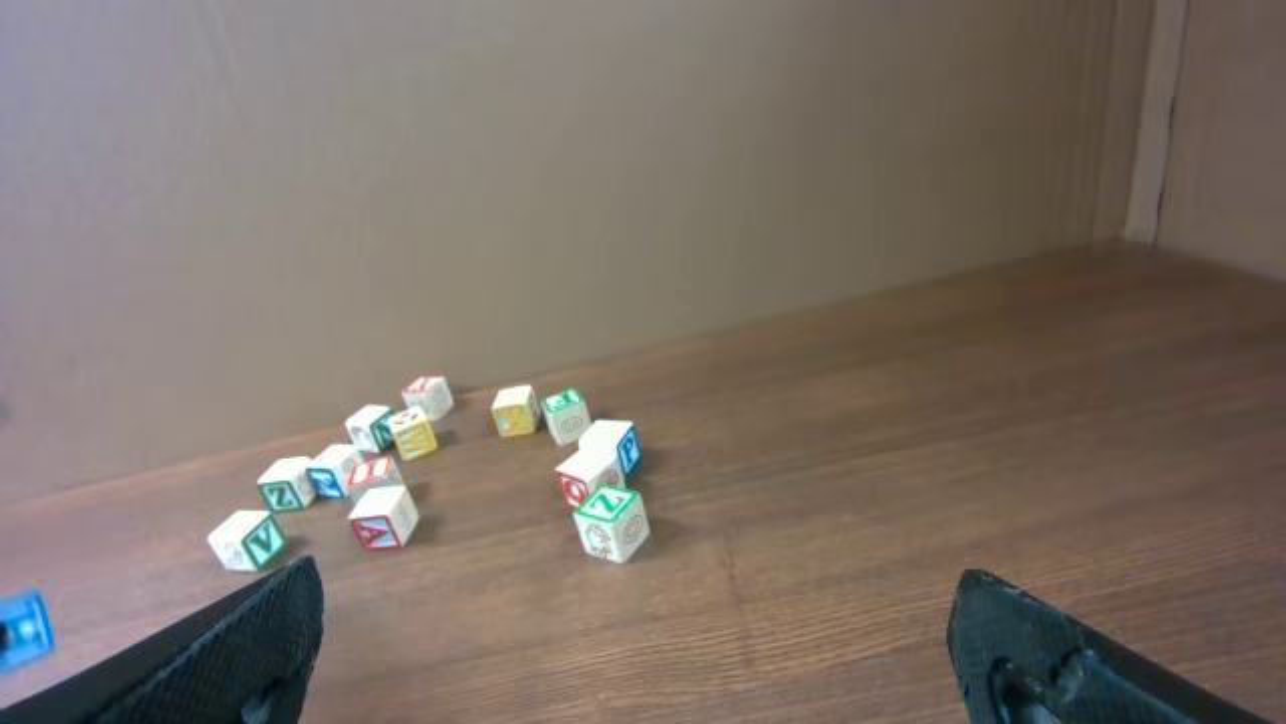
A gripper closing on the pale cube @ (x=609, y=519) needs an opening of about 47 mm.
